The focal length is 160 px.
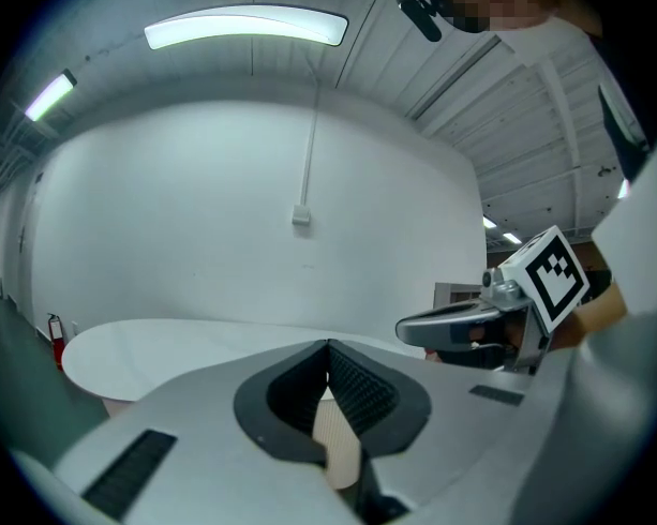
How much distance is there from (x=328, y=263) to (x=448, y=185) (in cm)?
136.0

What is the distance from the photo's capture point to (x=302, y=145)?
0.851m

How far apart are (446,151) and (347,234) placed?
1556 mm

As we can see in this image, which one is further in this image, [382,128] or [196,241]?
[382,128]

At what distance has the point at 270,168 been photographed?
0.796 meters

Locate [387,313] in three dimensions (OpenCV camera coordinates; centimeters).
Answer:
(36.5, 31.6, 94.6)

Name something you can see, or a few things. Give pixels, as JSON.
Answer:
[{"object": "tabletop", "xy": [179, 346]}]

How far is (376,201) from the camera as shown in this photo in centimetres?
96.4

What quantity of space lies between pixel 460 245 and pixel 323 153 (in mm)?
1345

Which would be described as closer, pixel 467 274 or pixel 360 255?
pixel 360 255

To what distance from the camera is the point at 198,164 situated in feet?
2.244

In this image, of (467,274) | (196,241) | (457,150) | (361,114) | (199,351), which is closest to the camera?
(199,351)

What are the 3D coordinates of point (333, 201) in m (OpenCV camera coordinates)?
(0.031, -0.345, 0.884)

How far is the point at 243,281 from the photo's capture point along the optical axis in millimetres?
740

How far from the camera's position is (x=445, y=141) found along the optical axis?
4.247 feet

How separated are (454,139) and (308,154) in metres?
1.737

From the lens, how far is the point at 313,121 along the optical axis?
0.880 meters

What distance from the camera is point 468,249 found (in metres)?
1.240
